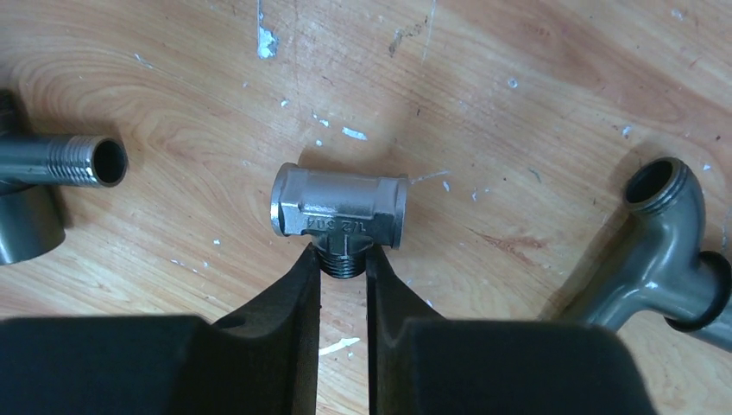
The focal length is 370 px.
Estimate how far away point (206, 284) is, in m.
0.17
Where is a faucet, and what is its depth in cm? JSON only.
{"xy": [659, 277], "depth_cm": 11.6}
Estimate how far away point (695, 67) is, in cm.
10.8
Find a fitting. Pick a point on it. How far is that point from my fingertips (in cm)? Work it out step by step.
Where the fingertips would meet: pixel (347, 254), depth ≈ 14.9 cm
Fitting: pixel (342, 207), depth ≈ 11.8 cm
Ahead = object depth − fingertip depth = 11.8 − 14.9 = -3.1 cm
Right of the fingertips ≈ 0.0 cm
Down from the fingertips ≈ -1.9 cm
Distance = √(ahead² + right² + down²) = √((-3.1)² + 0.0² + (-1.9)²) = 3.6 cm
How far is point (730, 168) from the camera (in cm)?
11.8
